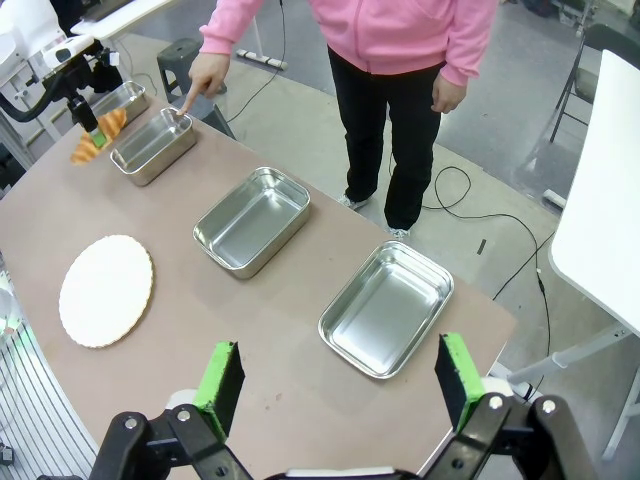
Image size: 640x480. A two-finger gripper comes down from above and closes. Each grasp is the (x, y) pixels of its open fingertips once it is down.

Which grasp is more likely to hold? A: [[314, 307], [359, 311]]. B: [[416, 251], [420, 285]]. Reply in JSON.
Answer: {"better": "A", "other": "off_balance"}

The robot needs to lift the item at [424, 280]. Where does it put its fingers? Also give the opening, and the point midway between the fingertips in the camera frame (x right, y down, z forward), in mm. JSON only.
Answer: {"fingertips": [[345, 273], [369, 294]], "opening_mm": 51, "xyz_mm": [55, 55, 538]}

